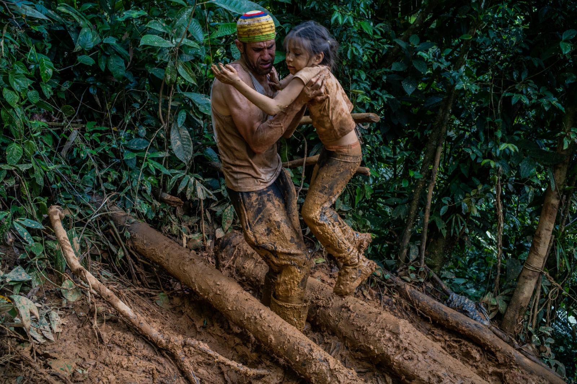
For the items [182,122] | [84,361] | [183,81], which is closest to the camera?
[84,361]

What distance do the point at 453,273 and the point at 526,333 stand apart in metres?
1.11

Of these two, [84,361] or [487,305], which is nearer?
[84,361]

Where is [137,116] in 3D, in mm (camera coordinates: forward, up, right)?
(4520, 760, -1525)

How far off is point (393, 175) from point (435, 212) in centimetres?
66

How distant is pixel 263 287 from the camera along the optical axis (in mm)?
3846

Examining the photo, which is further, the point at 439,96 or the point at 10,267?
the point at 439,96

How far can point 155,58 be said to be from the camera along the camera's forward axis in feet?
14.1

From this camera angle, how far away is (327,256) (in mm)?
4684

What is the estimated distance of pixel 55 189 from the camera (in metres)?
3.88

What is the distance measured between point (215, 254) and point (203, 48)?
188cm

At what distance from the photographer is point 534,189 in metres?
4.44

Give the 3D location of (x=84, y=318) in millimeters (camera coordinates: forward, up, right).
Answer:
(3115, -880, -1420)

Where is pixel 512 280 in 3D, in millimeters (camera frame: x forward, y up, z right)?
(4504, -895, 2261)

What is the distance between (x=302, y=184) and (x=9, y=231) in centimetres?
248

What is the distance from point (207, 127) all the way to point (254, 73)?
6.50 ft

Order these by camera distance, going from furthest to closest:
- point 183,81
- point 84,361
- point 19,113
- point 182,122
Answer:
point 183,81 → point 182,122 → point 19,113 → point 84,361

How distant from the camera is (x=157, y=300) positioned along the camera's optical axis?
3.85 metres

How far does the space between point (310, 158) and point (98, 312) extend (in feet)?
7.23

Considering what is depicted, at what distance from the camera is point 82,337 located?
296 centimetres

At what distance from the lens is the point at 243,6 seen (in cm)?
346

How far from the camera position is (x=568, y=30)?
3.71 meters

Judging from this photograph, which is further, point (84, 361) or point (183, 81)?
point (183, 81)
